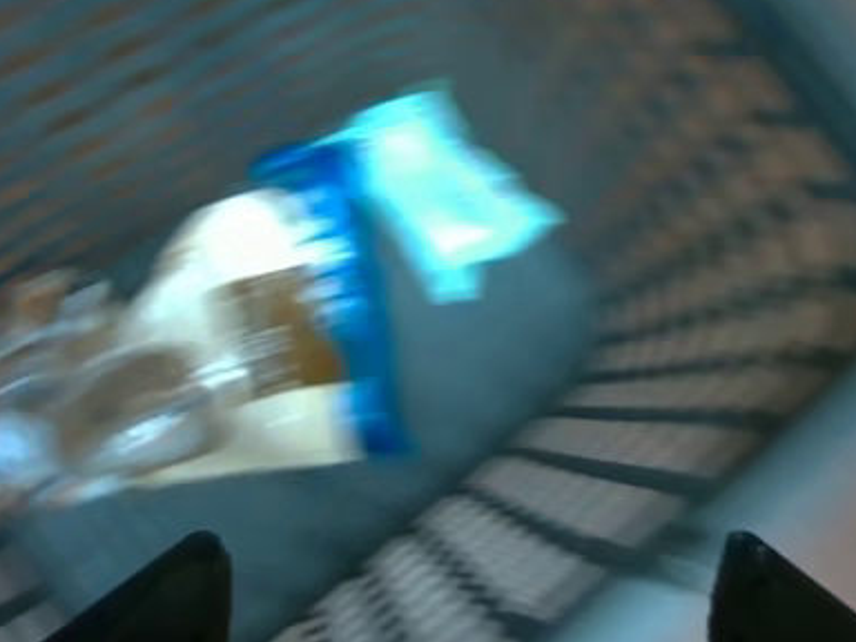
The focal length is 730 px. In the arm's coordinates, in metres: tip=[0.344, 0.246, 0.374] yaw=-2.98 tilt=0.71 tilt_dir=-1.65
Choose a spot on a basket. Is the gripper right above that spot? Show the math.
Basket: at (27, 79)
Going straight down, the gripper lands at: (339, 504)
Offset right in the image ~ -0.145 m
Offset up in the image ~ 0.176 m
Image right, in the arm's axes = (cos(yaw), sin(yaw)) = (cos(-2.98), sin(-2.98)) = (-0.987, -0.161)
Image up, in the arm's axes = (-sin(yaw), cos(yaw)) = (0.161, -0.987)
Move = offset right * image right + offset up * image up = -0.145 * (-0.987, -0.161) + 0.176 * (0.161, -0.987) = (0.171, -0.150) m
New position = tip + move = (0.344, 0.246) + (0.171, -0.150) = (0.515, 0.096) m
Length of the move = sqrt(0.171**2 + (-0.150)**2) = 0.227 m
Lined up (within 0.02 m)? 0.227 >= 0.02, so no
